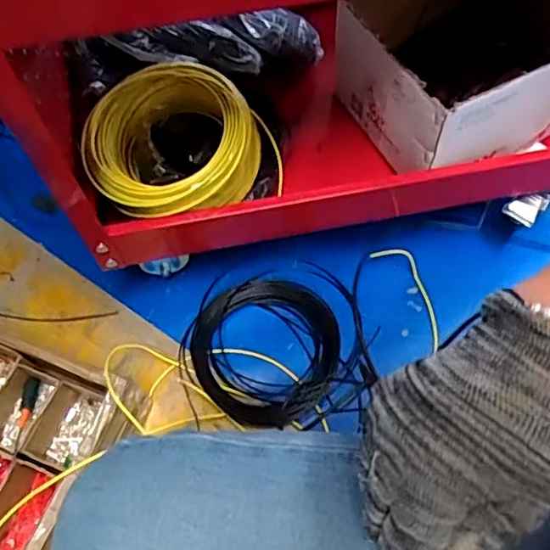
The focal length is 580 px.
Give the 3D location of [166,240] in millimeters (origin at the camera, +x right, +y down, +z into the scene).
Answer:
(-131, -42, 708)

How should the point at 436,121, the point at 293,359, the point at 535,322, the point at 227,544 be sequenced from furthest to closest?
the point at 293,359, the point at 436,121, the point at 227,544, the point at 535,322

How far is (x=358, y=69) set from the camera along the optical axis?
0.74 m

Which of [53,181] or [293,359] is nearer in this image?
[53,181]

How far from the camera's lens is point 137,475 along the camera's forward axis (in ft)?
1.01

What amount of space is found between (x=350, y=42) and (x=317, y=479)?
57.7cm

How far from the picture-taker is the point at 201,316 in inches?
32.27

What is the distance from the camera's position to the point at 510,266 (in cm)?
85.9

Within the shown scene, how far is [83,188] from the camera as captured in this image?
0.68 meters

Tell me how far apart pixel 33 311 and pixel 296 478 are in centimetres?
62.4

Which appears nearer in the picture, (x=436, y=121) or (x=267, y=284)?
(x=436, y=121)

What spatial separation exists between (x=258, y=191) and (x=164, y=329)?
0.811 feet

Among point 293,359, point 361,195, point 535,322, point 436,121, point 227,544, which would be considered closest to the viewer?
point 535,322

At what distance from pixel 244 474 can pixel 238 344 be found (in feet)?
1.62

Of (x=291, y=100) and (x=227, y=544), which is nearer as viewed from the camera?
(x=227, y=544)

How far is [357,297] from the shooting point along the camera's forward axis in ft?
2.75

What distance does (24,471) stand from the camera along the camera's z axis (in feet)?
2.10

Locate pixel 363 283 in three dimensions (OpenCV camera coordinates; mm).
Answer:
(128, 13, 842)

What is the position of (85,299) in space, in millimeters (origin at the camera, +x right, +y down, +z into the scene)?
(-273, 35, 839)

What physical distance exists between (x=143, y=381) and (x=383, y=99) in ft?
1.58

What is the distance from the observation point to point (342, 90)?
32.19 inches

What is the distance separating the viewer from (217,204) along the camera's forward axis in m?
0.69

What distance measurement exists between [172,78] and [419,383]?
0.56 m
